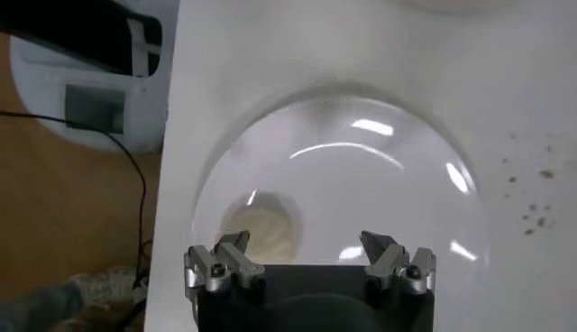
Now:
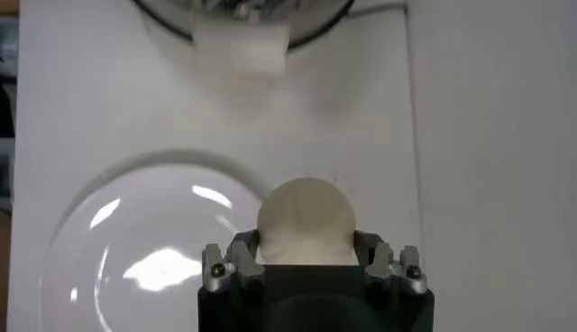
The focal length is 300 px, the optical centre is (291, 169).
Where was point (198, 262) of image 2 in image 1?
[356, 247]
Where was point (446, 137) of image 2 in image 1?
out of view
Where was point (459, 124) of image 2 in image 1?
out of view
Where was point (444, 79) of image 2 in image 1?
out of view
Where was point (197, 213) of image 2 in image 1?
[363, 188]
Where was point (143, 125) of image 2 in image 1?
[314, 73]
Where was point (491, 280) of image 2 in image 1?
out of view
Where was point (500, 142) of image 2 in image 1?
out of view
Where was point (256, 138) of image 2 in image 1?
[445, 106]
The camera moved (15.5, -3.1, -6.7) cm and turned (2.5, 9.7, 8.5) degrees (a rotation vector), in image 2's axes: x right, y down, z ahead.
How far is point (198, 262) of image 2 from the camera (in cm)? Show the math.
Match in image 1: (356, 247)
Lens distortion: small
Without the rotation = (356, 247) rotated by (-2.5, -9.7, -8.5) degrees = (316, 252)
Parallax in x = 316 - 198 = 118 px
Pixels from centre = 316 - 291 = 25 px
Depth = (focal length × move right - pixels from centre × move ahead) / parallax = (300 × 15.5 - 25 × (-6.7)) / 118 = (4650 - (-167.5)) / 118 = 4817.5 / 118 = 40.8 cm
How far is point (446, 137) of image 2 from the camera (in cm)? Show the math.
Match in image 1: out of view, so can't triangulate
Depth by eye ≈ 45.9 cm
